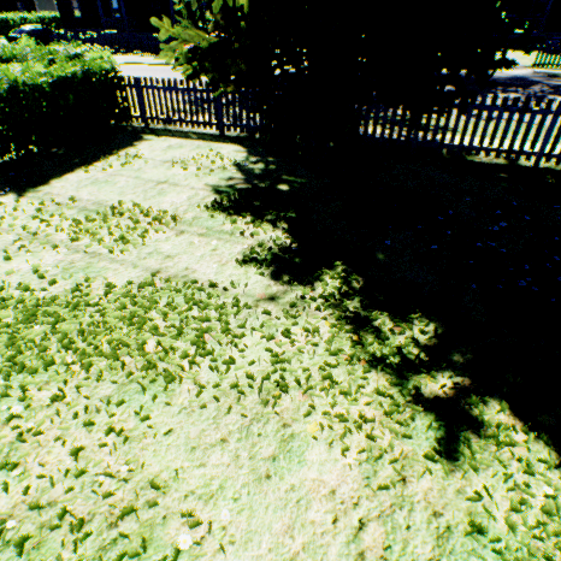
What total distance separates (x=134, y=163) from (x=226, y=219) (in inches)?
150

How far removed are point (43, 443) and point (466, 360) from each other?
391 centimetres

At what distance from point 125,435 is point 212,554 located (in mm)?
1150

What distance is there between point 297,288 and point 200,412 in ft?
6.80

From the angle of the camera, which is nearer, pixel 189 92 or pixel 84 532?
pixel 84 532

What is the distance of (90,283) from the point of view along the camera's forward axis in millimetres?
4852

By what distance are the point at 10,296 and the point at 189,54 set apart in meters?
5.33

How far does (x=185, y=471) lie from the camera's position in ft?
9.41

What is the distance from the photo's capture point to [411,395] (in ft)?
11.4

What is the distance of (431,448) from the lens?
3066 mm

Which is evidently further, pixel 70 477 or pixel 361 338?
pixel 361 338

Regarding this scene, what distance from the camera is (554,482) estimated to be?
114 inches

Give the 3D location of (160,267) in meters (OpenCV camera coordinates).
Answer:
(-1.64, -0.16, 5.18)

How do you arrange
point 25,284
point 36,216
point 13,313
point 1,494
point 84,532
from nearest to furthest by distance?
point 84,532 < point 1,494 < point 13,313 < point 25,284 < point 36,216

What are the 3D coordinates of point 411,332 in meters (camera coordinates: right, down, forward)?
(1.38, 0.56, 4.14)

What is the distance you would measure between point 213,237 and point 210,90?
20.1 ft

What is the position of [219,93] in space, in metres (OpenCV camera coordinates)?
(-1.51, -4.57, 9.55)

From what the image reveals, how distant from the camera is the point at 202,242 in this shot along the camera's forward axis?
5.76 metres

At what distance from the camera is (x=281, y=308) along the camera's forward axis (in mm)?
4500

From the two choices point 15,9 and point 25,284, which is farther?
point 15,9

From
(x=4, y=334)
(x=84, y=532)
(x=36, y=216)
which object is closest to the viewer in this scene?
(x=84, y=532)

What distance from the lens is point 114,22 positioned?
3955 cm

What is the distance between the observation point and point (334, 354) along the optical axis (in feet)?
12.7
